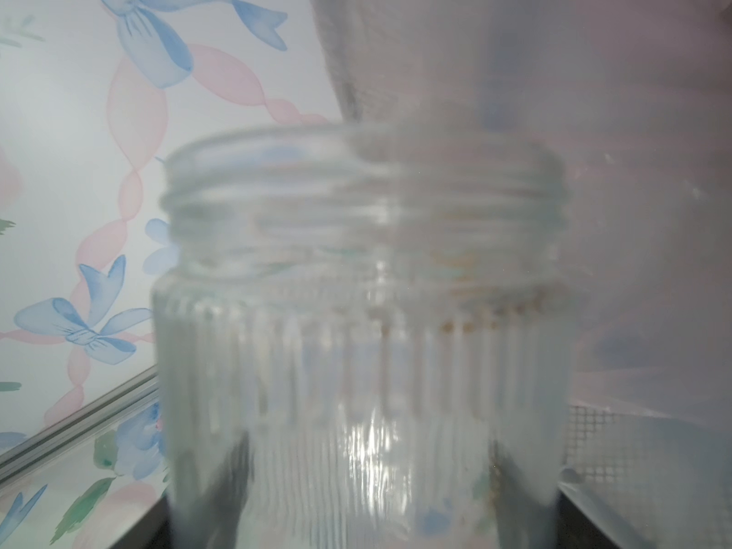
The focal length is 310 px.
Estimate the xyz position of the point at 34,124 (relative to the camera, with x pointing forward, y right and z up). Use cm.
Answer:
(29.6, -31.8, 13.5)

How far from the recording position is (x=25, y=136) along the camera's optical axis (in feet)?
0.973

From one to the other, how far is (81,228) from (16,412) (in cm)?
30.6

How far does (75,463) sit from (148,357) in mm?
179

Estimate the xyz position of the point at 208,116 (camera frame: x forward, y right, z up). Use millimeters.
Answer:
(362, -184, 173)

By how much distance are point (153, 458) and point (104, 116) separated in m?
0.438

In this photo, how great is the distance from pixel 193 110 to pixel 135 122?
0.060m

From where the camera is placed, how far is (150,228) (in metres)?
0.399

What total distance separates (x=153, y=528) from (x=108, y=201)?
0.414 meters

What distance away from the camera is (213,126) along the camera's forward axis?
36.9 cm

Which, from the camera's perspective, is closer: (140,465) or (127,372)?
(140,465)

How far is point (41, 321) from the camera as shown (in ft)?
1.295

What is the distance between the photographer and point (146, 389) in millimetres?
504

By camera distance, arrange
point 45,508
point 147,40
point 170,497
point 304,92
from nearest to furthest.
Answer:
point 170,497 → point 147,40 → point 304,92 → point 45,508

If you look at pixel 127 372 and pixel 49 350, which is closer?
pixel 49 350

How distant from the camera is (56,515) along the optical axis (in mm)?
431

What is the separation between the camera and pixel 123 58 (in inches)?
11.75

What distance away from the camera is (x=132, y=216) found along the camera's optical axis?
38.2 centimetres

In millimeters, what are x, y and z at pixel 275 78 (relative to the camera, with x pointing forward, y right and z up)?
(371, -109, 219)

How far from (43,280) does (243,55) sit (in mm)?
348

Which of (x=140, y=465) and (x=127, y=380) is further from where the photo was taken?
(x=127, y=380)

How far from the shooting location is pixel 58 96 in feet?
0.961

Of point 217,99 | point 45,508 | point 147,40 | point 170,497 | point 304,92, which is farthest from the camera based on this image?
point 45,508
